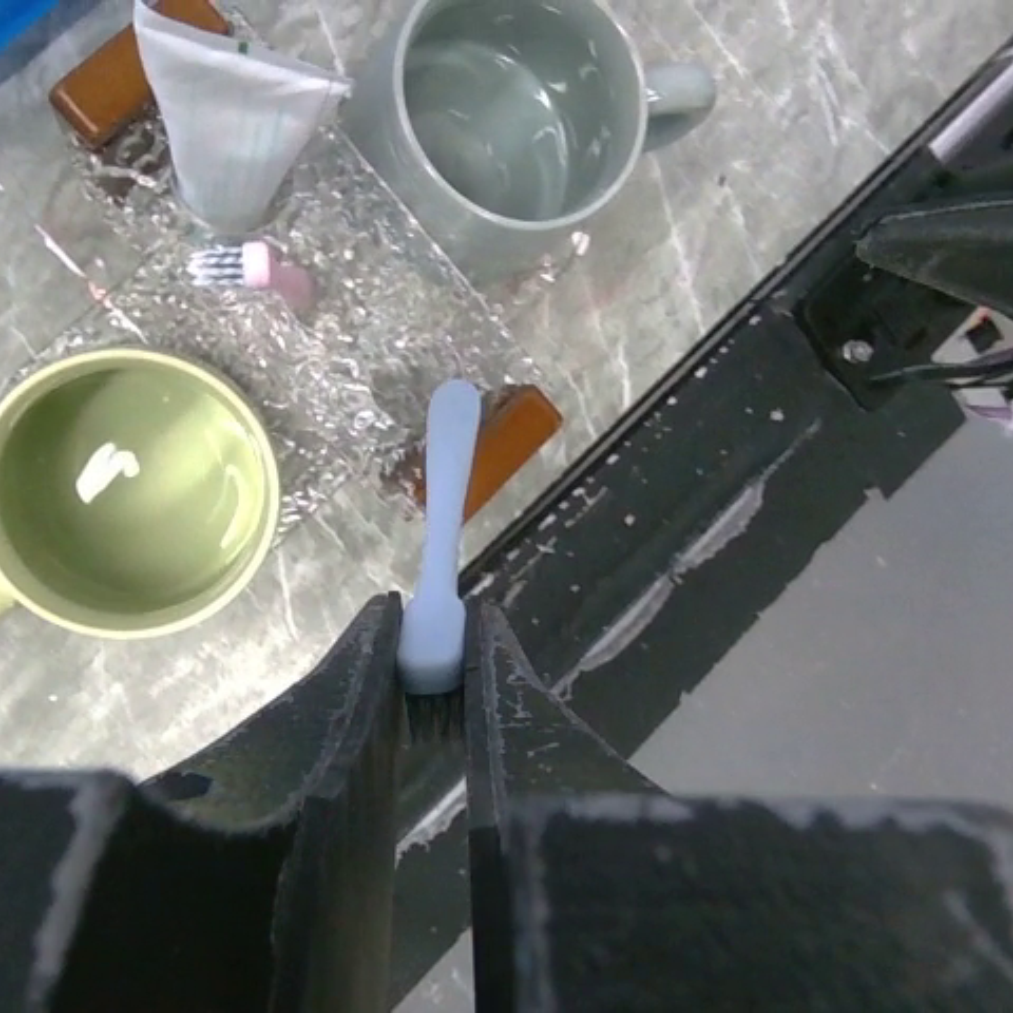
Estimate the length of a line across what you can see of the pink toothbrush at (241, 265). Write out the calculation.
True span ~ 4.7 cm
Opposite edges: (193, 253), (313, 285)
Apparent span = sqrt((313 - 193)**2 + (285 - 253)**2) = 124 px
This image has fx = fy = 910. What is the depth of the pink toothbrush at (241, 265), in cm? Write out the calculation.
Distance = focal length * true span / apparent span = 910 * 4.7 / 124 = 34.5 cm
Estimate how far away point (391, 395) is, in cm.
39.0
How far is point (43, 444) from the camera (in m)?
0.334
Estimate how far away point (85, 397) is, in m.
0.343
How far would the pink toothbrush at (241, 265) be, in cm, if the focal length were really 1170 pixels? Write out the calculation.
Distance = focal length * true span / apparent span = 1170 * 4.7 / 124 = 44.3 cm
